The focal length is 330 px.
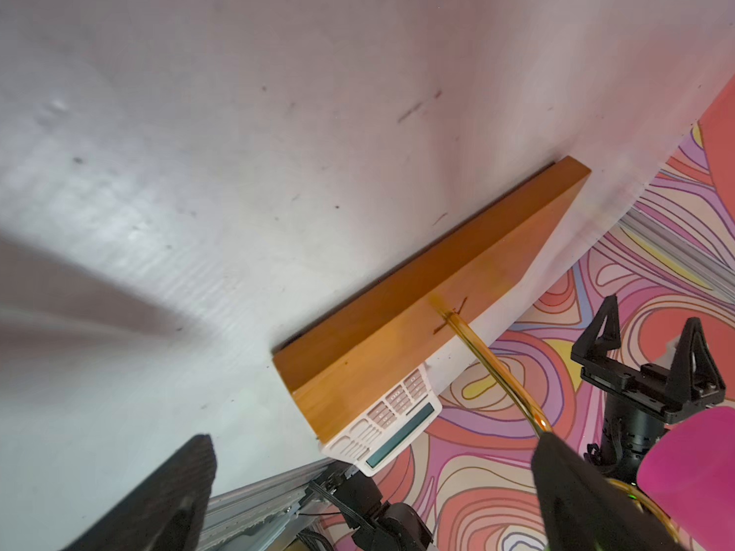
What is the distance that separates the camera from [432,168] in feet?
0.42

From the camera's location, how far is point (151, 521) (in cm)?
7.0

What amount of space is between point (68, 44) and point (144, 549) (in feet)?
0.28

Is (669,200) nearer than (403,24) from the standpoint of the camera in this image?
No

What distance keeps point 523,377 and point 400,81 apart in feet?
2.65

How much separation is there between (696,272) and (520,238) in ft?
2.73

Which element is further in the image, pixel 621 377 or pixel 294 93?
pixel 621 377

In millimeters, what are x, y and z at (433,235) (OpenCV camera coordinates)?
(34, -19, 169)

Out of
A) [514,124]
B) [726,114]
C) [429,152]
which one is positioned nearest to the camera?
[429,152]

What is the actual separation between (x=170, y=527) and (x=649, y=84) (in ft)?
1.11

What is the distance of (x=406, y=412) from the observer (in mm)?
370

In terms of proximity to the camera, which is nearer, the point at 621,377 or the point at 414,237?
the point at 414,237

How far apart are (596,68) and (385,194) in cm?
13.0

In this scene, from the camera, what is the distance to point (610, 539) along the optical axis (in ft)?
0.22

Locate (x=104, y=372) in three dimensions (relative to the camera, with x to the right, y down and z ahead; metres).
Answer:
(-0.073, 0.025, 0.092)

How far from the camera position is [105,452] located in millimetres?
117

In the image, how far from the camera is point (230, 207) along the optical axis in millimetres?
81

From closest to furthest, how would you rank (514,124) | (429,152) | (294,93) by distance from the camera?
(294,93) → (429,152) → (514,124)

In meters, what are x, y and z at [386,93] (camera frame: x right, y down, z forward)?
(0.005, -0.046, 0.088)

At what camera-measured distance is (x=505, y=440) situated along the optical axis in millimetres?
735

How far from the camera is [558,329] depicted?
2.551 ft

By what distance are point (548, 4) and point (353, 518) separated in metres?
0.53

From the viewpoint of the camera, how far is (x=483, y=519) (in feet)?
2.30
